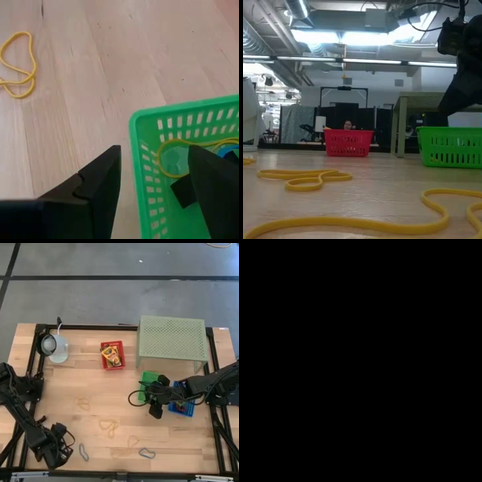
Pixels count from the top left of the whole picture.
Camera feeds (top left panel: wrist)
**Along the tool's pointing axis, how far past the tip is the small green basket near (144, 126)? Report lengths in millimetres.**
44

